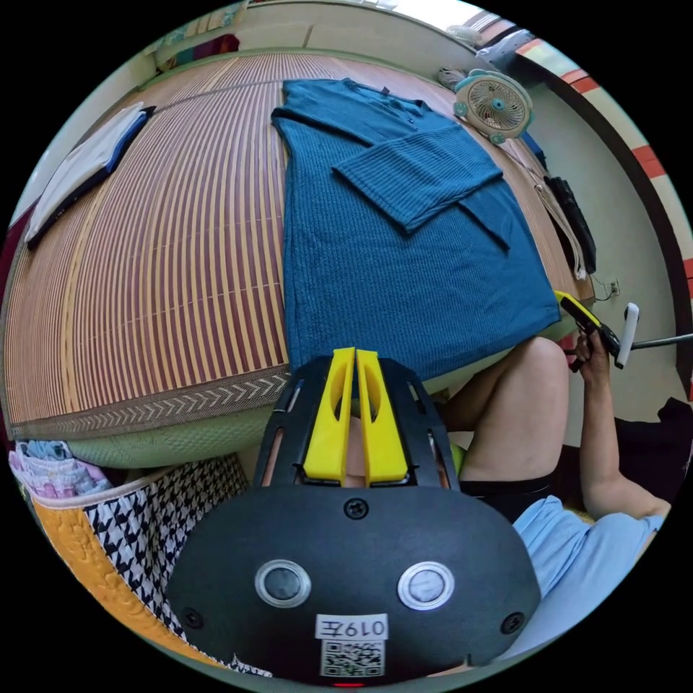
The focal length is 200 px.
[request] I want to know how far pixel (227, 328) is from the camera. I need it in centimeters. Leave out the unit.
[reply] 18.2
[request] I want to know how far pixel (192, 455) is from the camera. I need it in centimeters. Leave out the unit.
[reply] 19.5
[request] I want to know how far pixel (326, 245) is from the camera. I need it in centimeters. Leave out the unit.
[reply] 21.0
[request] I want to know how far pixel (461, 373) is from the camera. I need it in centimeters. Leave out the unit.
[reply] 31.6
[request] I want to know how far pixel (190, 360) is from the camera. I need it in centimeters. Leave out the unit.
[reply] 17.0
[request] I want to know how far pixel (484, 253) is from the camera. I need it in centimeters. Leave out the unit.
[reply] 29.5
